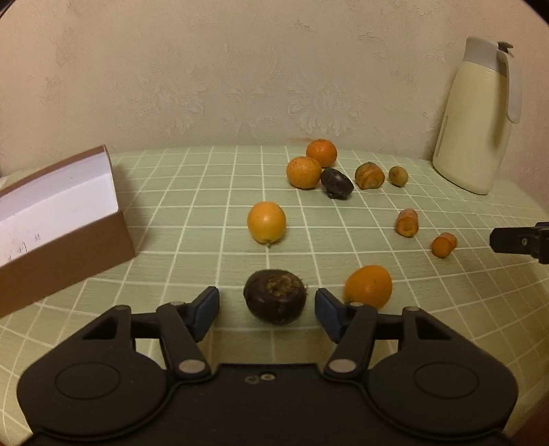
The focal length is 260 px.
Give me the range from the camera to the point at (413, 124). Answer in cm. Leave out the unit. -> 39.8
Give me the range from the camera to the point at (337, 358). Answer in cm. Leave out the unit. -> 6.5
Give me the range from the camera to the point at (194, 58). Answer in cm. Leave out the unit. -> 31.9
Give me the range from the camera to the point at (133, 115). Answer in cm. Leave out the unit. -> 36.2
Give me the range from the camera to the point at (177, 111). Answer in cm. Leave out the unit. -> 37.1
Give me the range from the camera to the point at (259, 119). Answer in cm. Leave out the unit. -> 39.2
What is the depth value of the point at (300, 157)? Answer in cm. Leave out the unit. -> 27.7
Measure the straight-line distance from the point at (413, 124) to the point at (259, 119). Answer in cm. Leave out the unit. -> 28.9
